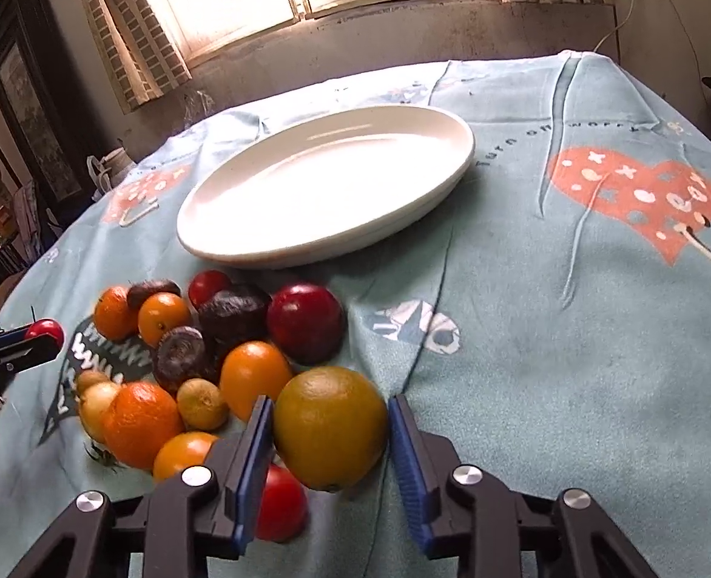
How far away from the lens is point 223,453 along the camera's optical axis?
0.086 m

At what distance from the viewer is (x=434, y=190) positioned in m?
0.213

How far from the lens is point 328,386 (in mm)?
114

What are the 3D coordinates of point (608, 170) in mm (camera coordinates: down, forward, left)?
(-90, 219, -187)

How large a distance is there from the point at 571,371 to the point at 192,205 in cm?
32.0

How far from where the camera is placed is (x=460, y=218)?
0.757 ft

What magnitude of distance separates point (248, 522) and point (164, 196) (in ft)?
1.498

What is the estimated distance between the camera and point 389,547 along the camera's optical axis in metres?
0.110

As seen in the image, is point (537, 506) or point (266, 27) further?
point (266, 27)

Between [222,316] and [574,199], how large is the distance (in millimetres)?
228

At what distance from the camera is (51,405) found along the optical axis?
21.8cm

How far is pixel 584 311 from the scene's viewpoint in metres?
0.151

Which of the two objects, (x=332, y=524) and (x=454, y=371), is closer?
(x=332, y=524)

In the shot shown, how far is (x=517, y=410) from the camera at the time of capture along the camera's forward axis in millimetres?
132

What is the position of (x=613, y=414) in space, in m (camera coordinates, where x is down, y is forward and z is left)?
(0.047, 0.114, -0.102)

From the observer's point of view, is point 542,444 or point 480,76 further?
point 480,76

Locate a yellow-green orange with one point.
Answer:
(331, 428)

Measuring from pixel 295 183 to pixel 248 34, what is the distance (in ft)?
3.324
